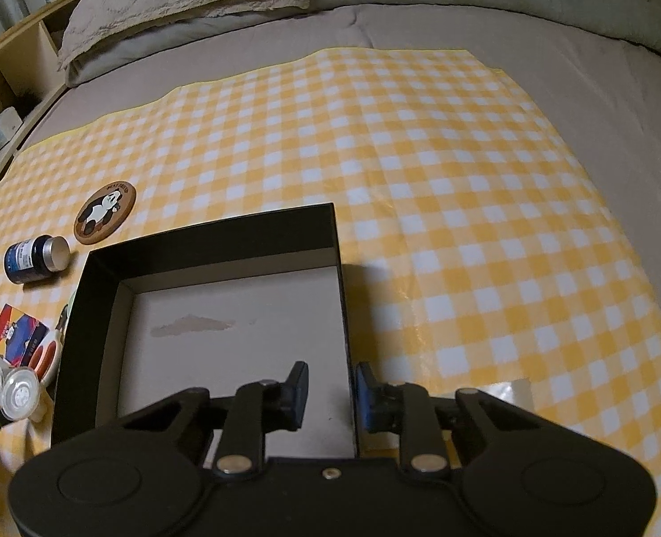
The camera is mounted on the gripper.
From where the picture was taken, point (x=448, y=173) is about 29.7cm away.
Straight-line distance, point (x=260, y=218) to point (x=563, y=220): 26.8cm.
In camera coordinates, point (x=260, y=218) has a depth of 20.7cm.
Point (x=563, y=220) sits 25.5cm from the camera.
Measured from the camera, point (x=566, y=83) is 39.8cm away.
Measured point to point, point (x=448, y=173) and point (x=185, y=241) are 24.1cm apart.
